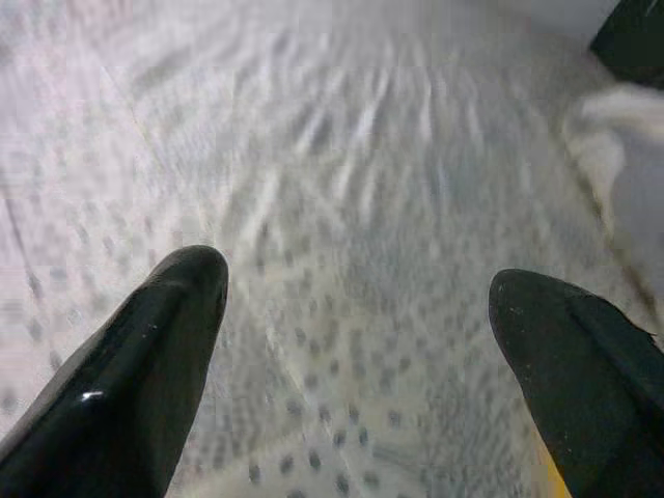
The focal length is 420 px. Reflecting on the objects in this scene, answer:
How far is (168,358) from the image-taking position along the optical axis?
67 mm

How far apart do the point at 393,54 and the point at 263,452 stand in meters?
0.596

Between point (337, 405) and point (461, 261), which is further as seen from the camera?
point (461, 261)

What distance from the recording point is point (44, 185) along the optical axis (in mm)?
266

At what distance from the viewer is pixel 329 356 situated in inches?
9.81

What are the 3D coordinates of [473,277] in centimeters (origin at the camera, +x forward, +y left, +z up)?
(34.3, -11.2, -2.4)

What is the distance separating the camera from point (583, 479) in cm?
7.0

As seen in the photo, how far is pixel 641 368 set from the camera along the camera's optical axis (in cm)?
6.1

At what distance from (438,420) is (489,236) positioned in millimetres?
203

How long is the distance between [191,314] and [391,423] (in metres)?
0.188

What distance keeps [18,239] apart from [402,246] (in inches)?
9.98

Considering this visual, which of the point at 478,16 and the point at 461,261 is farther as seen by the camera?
the point at 478,16

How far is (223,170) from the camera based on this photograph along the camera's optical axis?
33.0 centimetres

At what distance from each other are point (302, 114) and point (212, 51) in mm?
131

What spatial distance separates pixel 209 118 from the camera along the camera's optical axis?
1.221 ft

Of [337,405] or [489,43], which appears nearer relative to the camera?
[337,405]

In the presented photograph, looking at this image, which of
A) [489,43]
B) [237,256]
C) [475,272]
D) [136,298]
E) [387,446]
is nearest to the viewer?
[136,298]

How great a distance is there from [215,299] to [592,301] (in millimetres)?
76

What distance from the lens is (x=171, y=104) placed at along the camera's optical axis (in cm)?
36.9

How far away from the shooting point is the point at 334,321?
0.878 feet

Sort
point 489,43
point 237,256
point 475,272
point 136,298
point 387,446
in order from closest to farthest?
point 136,298 → point 387,446 → point 237,256 → point 475,272 → point 489,43

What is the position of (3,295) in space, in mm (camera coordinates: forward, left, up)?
(212, 167, -24)

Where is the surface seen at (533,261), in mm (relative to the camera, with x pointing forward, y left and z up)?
(388, -183, -13)
